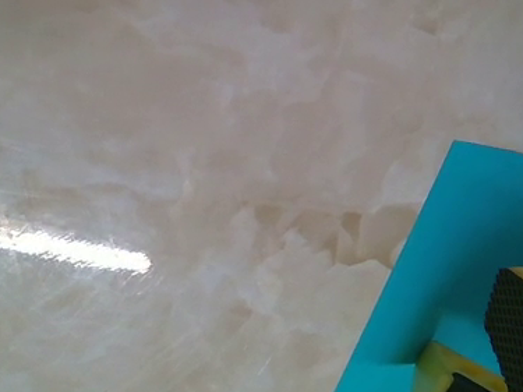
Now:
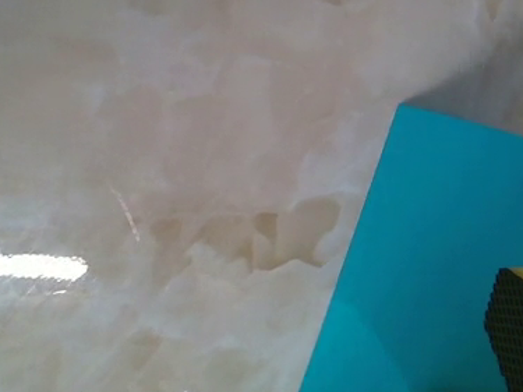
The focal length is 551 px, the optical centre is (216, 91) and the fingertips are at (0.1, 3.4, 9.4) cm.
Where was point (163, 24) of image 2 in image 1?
[285, 40]
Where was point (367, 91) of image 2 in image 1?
[453, 113]
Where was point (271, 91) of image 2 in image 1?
[367, 104]
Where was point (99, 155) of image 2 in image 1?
[224, 144]
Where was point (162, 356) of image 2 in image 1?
[249, 328]
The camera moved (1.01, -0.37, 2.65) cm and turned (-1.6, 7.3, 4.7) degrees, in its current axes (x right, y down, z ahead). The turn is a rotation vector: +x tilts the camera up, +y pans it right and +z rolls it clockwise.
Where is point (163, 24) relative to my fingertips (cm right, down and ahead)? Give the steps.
Match in image 1: (285, 40)
Lens distortion: small
Corrected for the turn = (285, 40) rotated by (1.6, -7.3, -4.7) degrees = (210, 22)
Disparity in x = 210 - 163 = 47 px
Pixels from centre = 210 - 216 = -6 px
Depth = (focal length × move right - pixels from centre × move ahead) / disparity = (551 × 1.01 - (-6) × 2.65) / 47 = (556.51 - (-15.9)) / 47 = 572.41 / 47 = 12.2 cm
Right of the camera = (x - centre x) × depth / focal length = (163 - 216) × 12.2 / 551 = -1.2 cm
Down from the camera = (y - centre y) × depth / focal length = (24 - 91) × 12.2 / 551 = -1.5 cm
Offset = (right, down, depth) - fingertips = (-1.2, -1.5, 12.2) - (0.1, 3.4, 9.4) = (-1.3, -4.9, 2.8) cm
Is that point where the fingertips would close? no
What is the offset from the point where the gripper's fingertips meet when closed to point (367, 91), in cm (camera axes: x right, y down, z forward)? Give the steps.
Match in image 1: (453, 113)
Lens distortion: small
Corrected for the turn = (453, 113) rotated by (1.6, -7.3, -4.7) degrees = (374, 81)
Disparity in y = 81 - 91 = -10 px
Pixels from centre = 81 - 91 = -10 px
Depth = (focal length × move down - pixels from centre × move ahead) / disparity = (551 × (-0.37) - (-10) × 2.65) / (-10) = (-203.87 - (-26.5)) / (-10) = -177.37 / (-10) = 17.7 cm
Right of the camera = (x - centre x) × depth / focal length = (367 - 216) × 17.7 / 551 = 4.9 cm
Down from the camera = (y - centre y) × depth / focal length = (91 - 91) × 17.7 / 551 = 0.0 cm
Offset = (right, down, depth) - fingertips = (4.9, 0.0, 17.7) - (0.1, 3.4, 9.4) = (4.8, -3.4, 8.3) cm
Is that point where the fingertips would close? no
